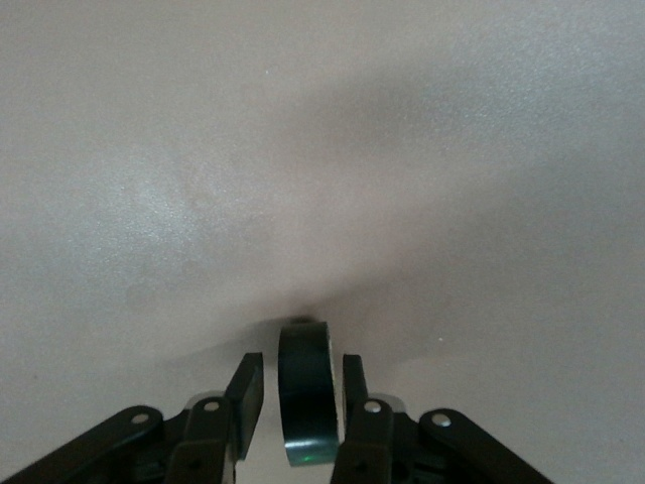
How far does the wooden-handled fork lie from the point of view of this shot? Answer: no wooden-handled fork in this image
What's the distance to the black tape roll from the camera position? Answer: 5.0in
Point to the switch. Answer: not in frame
